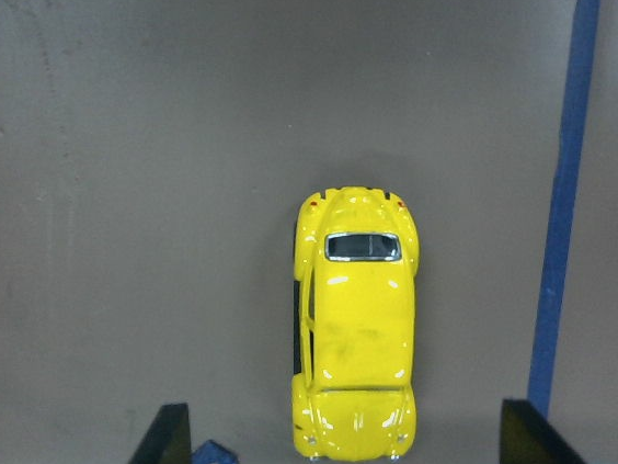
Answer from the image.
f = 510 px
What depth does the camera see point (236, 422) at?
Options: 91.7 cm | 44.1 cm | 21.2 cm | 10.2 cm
21.2 cm
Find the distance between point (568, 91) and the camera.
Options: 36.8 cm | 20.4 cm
20.4 cm
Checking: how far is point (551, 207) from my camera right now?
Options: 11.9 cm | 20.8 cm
20.8 cm
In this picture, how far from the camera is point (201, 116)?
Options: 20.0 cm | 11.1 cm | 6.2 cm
20.0 cm
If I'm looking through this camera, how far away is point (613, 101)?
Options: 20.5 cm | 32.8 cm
20.5 cm
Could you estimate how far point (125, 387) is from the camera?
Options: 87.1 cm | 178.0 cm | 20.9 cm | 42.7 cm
20.9 cm
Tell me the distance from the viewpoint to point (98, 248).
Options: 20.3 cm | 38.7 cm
20.3 cm
